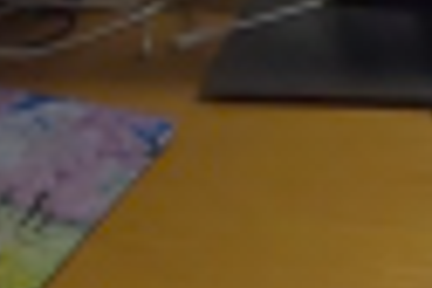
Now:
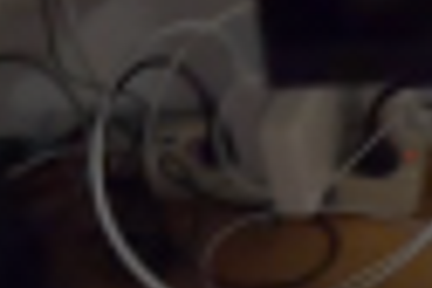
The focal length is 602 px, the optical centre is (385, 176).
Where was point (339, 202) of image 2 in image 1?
out of view
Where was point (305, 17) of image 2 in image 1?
out of view
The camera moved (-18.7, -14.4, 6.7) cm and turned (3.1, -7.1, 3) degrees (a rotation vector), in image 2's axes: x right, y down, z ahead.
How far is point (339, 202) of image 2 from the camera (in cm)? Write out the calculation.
In image 1: out of view, so can't triangulate
Depth ≈ 45.9 cm
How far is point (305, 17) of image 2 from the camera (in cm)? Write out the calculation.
In image 1: out of view, so can't triangulate
Depth ≈ 23.5 cm
